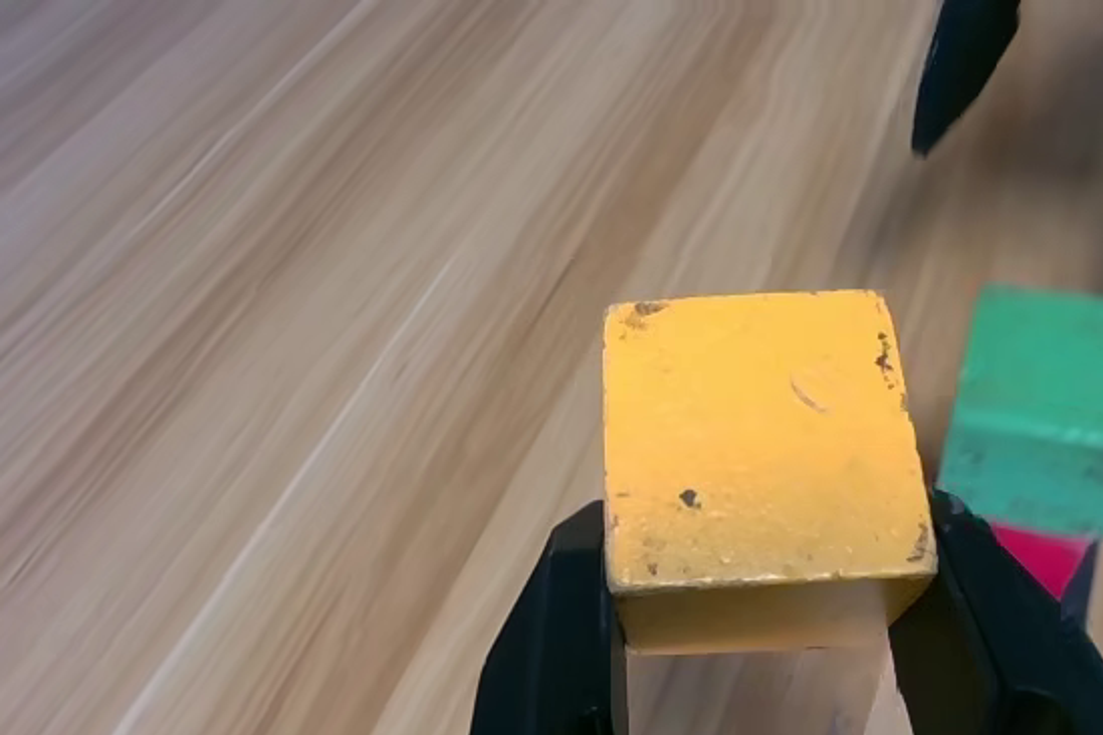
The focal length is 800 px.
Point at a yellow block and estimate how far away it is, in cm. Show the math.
Pixel: (770, 527)
Endpoints: (605, 478), (919, 465)
Size in pixels = sqrt((919 - 605)^2 + (478 - 465)^2) = 314 px
Actual size: about 3.9 cm
Distance = focal length * actual size / size in pixels = 800 * 3.9 / 314 = 9.9 cm
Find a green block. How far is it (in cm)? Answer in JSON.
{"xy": [1059, 402], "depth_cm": 16.5}
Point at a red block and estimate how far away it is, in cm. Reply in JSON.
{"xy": [1051, 557], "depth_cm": 19.4}
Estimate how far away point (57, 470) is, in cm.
33.3
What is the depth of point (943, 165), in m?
0.322
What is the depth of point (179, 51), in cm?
52.7
